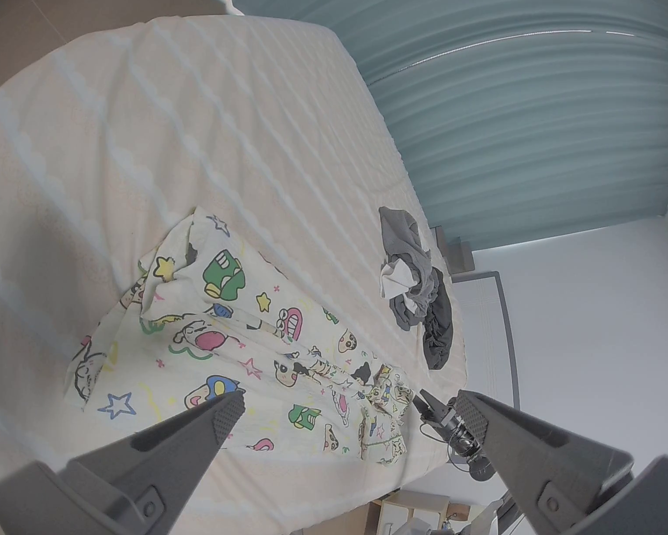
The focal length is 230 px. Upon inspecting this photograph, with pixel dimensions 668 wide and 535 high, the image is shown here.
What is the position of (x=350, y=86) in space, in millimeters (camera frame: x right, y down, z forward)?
(52, -692, 735)

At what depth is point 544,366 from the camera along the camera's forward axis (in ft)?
3.518

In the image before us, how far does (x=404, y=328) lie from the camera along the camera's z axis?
0.641m

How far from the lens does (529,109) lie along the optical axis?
0.914 meters

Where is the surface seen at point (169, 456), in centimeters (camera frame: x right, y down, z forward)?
(-4.6, 5.0, 4.1)

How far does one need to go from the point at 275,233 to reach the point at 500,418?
299 mm

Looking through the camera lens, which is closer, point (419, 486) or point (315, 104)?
point (315, 104)

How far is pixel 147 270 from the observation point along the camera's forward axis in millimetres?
157

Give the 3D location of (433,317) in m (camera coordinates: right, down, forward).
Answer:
(0.408, 0.206, 0.867)

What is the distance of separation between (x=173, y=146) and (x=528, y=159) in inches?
73.90

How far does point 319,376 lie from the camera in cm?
27.8

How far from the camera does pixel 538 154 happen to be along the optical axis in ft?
3.585

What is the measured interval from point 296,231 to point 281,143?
0.504 feet

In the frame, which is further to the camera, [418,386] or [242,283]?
[418,386]

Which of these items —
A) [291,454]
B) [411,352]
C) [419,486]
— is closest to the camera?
[291,454]

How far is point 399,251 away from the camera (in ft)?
2.032

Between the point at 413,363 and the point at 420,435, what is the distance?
26.7 centimetres

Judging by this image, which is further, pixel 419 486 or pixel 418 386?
pixel 419 486

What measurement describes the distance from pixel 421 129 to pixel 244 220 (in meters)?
1.445

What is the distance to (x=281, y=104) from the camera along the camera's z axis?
364 millimetres

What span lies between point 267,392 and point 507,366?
1.701m

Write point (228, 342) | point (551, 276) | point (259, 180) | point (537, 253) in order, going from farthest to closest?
point (537, 253) > point (551, 276) > point (259, 180) > point (228, 342)

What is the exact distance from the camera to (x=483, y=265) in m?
1.821
